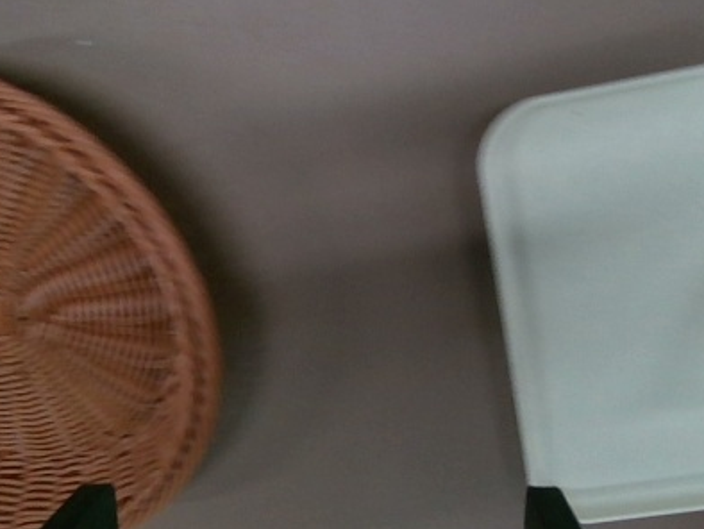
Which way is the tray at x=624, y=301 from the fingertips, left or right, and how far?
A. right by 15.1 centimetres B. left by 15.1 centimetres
A.
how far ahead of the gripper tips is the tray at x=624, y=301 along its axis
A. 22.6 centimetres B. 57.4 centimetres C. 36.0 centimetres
A.
